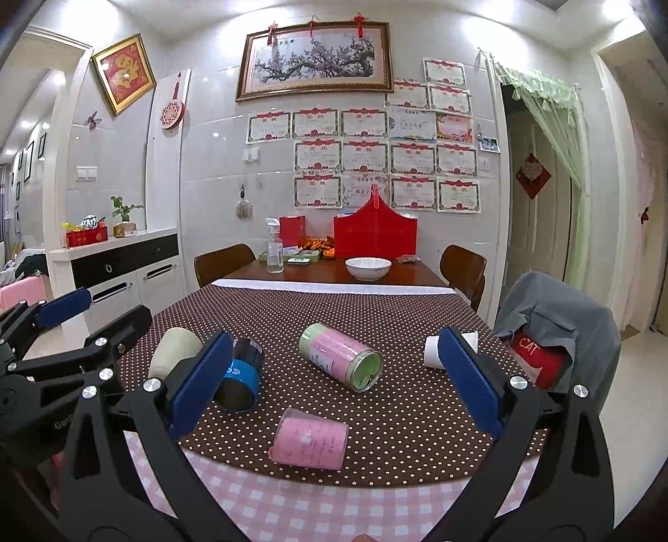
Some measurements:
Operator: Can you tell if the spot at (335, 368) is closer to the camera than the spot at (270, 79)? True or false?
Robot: true
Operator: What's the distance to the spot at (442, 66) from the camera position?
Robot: about 121 cm
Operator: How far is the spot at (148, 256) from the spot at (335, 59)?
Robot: about 167 cm
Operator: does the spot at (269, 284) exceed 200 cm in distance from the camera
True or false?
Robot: false
